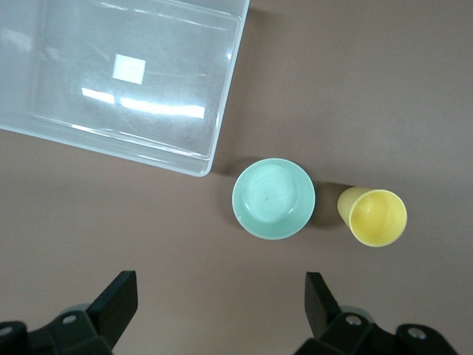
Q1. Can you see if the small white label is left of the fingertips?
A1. Yep.

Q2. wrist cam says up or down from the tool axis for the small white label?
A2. up

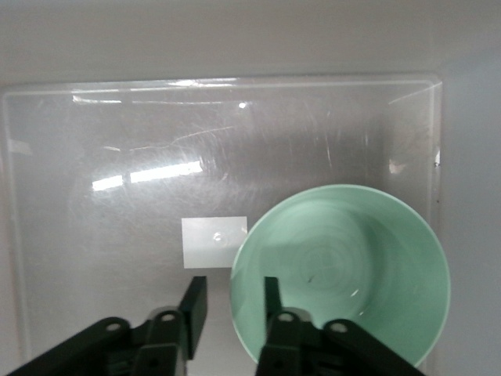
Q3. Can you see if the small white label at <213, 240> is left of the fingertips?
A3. Yep.

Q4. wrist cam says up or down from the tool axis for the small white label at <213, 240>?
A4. up

